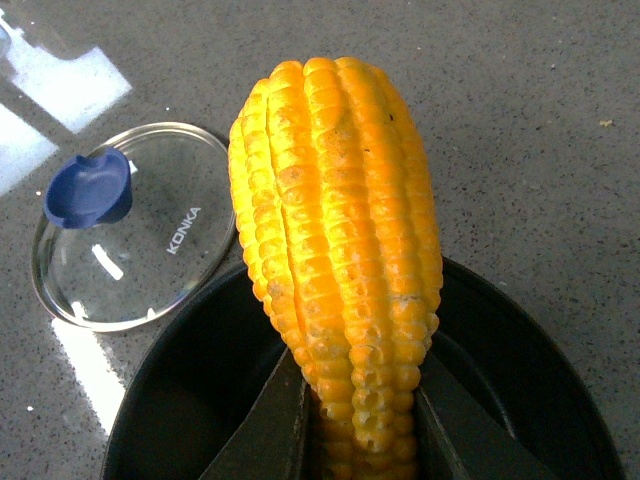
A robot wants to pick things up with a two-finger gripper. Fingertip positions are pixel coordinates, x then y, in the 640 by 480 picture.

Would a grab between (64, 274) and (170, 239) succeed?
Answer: No

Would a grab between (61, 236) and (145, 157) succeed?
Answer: Yes

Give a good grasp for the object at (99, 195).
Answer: [[74, 255], [155, 163]]

